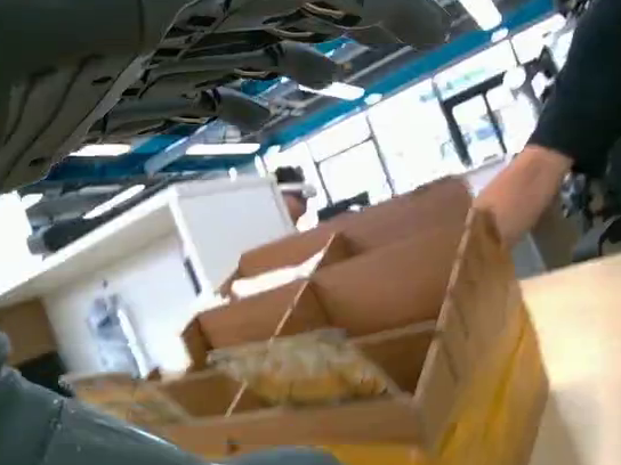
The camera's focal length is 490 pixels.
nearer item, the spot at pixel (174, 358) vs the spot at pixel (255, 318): the spot at pixel (255, 318)
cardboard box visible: yes
